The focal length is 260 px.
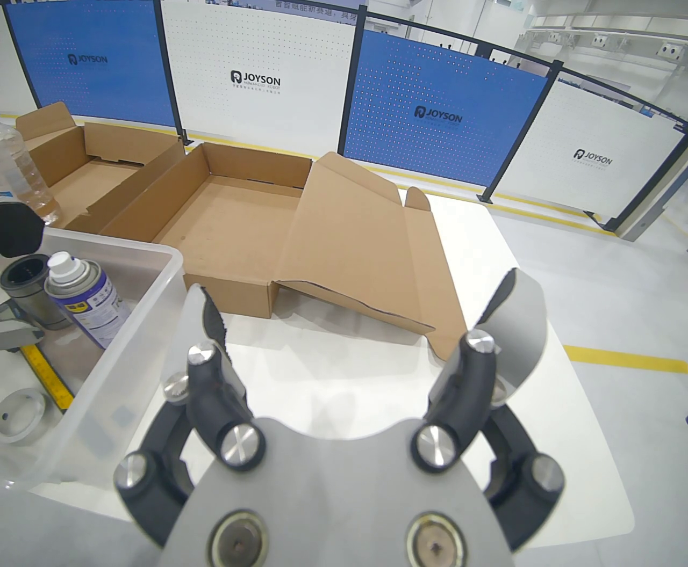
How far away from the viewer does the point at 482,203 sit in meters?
2.44

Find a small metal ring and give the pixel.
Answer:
(20, 414)

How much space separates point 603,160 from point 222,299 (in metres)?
3.20

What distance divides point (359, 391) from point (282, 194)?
38.7 centimetres

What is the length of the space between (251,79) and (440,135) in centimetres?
162.3

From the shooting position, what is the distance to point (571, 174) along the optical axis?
2228 millimetres

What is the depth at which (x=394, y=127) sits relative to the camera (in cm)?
216.6

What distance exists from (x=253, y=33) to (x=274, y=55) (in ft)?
0.64

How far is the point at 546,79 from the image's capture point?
5.805 feet

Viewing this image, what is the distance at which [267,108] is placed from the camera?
2129mm

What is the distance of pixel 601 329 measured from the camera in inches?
59.10

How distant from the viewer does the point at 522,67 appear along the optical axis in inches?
72.23

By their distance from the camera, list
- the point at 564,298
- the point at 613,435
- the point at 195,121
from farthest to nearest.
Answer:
the point at 195,121 → the point at 564,298 → the point at 613,435

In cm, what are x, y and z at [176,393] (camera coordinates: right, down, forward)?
(-5.2, 3.7, 7.7)

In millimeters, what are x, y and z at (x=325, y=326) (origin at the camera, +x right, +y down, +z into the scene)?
(-21, 67, 324)

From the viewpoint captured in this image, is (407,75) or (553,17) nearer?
(407,75)

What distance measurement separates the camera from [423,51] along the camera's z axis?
69.36 inches

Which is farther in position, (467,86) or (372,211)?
(467,86)
